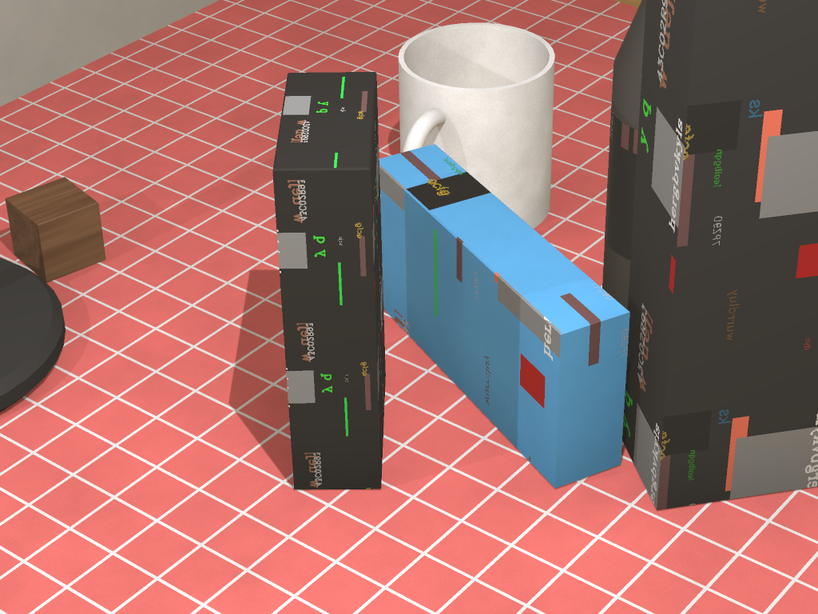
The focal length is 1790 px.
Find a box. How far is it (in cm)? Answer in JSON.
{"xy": [331, 277], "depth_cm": 76.7}
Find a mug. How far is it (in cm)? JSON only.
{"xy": [484, 118], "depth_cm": 96.9}
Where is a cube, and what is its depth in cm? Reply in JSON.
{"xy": [56, 229], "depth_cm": 97.3}
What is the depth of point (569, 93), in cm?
116.4
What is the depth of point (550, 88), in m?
0.990
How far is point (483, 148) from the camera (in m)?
0.979
